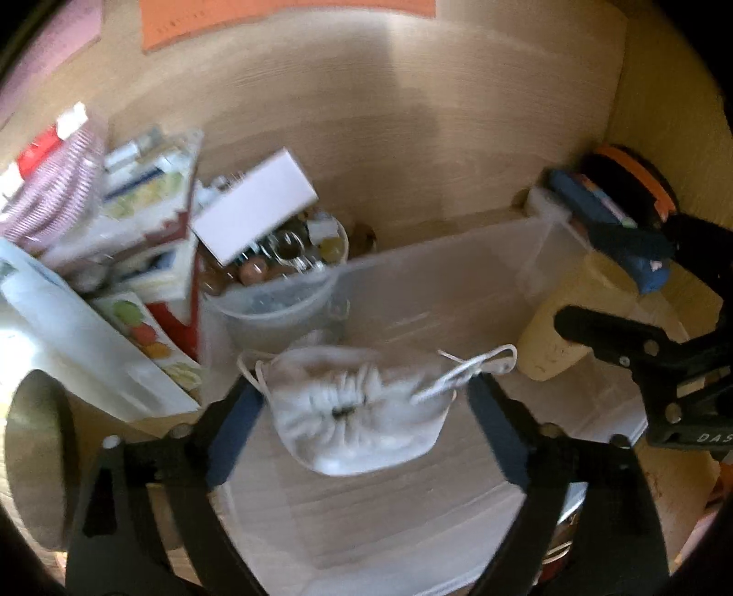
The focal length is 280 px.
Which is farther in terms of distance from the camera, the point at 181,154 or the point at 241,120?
the point at 241,120

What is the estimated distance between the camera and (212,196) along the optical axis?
0.150 meters

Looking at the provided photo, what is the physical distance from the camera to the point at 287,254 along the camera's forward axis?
0.171m

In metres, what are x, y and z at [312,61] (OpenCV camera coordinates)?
(-0.038, -0.163, 0.141)

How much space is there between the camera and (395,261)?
15.7 cm

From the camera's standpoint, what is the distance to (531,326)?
0.531 feet

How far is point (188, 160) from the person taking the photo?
4.34 inches

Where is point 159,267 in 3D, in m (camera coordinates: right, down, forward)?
(-0.105, -0.015, 0.114)

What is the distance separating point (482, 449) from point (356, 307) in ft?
0.414

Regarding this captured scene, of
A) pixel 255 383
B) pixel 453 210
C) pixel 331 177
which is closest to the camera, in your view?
pixel 255 383

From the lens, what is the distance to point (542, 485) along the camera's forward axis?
4.8 centimetres

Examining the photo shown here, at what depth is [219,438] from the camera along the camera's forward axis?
0.231ft

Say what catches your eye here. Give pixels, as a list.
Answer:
- white drawstring pouch (362, 412)

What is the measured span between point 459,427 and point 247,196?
0.621ft

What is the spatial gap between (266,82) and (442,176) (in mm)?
184

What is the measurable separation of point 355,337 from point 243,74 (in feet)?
0.677

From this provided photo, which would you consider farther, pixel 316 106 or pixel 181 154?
pixel 316 106

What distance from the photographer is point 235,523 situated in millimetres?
71
